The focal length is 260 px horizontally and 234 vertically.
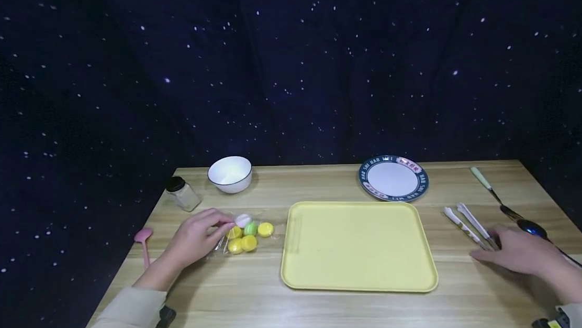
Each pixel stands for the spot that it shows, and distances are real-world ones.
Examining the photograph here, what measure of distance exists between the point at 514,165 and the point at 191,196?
87.0 cm

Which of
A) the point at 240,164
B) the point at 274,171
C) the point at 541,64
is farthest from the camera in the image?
the point at 274,171

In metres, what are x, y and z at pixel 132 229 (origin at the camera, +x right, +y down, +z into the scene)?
(-0.368, 0.168, 0.632)

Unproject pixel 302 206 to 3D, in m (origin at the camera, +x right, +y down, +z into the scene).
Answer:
(0.030, 0.116, 0.628)

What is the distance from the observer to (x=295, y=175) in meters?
0.740

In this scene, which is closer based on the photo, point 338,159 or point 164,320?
point 164,320

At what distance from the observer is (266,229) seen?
1.947 ft

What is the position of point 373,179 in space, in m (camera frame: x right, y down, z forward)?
(0.225, 0.046, 0.680)

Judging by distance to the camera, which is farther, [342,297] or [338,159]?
[338,159]

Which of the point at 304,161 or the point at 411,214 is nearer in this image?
the point at 411,214

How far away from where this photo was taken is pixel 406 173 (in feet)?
2.231

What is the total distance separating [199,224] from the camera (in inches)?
20.05

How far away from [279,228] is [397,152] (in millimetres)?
396

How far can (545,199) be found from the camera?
0.568 m

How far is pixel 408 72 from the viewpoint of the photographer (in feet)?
1.710

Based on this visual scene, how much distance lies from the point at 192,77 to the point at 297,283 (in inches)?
20.31

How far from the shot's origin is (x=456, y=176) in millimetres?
659

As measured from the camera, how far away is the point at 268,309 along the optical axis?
0.489 m

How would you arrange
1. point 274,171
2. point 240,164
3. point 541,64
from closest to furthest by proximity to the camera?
1. point 541,64
2. point 240,164
3. point 274,171

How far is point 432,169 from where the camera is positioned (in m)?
0.691

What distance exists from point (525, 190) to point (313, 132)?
1.794 feet

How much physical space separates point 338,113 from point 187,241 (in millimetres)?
438

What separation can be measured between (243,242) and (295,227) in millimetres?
119
